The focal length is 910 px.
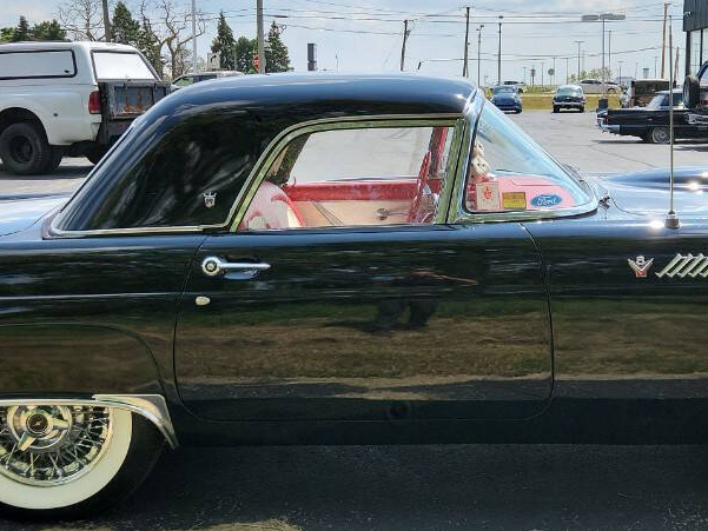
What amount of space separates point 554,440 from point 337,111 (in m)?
1.32

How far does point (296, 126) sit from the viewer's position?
9.94 feet

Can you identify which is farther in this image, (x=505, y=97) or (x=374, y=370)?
(x=505, y=97)

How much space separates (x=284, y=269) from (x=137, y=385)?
61cm

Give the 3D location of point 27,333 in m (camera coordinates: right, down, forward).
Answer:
(-1.03, 0.21, 2.98)

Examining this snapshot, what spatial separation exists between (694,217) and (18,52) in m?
13.1

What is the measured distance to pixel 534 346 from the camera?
2904 mm

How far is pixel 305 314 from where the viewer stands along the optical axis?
293 cm

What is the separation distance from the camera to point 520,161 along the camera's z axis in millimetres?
3164

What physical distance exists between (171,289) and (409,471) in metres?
1.24

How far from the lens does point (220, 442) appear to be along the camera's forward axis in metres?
3.10

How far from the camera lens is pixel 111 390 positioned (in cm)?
301

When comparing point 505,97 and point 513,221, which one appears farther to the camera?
point 505,97

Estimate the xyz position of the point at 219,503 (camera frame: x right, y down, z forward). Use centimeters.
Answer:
(-47, 84, 334)

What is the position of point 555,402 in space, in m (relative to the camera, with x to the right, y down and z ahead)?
(0.65, 0.44, 2.96)

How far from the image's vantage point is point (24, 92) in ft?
45.9

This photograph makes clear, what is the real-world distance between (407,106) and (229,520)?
1.54 meters

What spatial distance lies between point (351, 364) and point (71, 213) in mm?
1066

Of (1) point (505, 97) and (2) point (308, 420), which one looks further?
(1) point (505, 97)

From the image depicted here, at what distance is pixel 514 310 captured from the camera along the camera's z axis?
9.46 ft

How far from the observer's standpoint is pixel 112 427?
3145 mm
